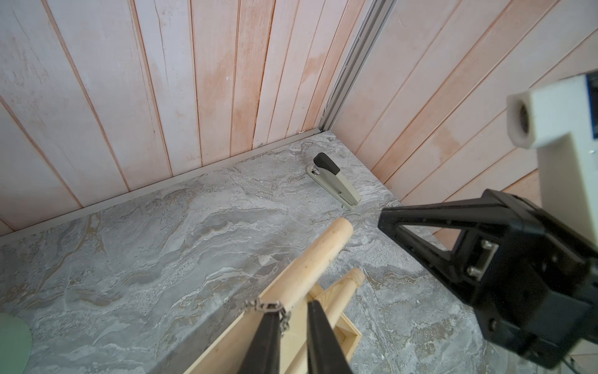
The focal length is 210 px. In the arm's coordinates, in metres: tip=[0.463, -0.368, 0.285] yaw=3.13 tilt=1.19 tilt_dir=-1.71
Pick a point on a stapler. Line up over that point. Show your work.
Stapler: pixel (325, 173)
Spot straight below the gripper: (239, 356)
Error right in the picture ~ 0.146 m
Error up in the picture ~ 0.330 m
Picture right, in the arm's axes = (cos(yaw), sin(yaw)) = (cos(3.13), sin(3.13)) = (-1.000, 0.012)
Picture up, in the arm's axes = (-sin(yaw), cos(yaw)) = (-0.012, -1.000)
Move = error right * picture right + error up * picture up = 0.146 * (-1.000, 0.012) + 0.330 * (-0.012, -1.000) = (-0.150, -0.328) m
New position = tip + move = (0.463, -0.368) + (-0.150, -0.328) = (0.313, -0.696) m
Length of the move = sqrt((-0.150)**2 + (-0.328)**2) = 0.361 m
Lined up already (within 0.02 m)? 0.361 >= 0.02, so no
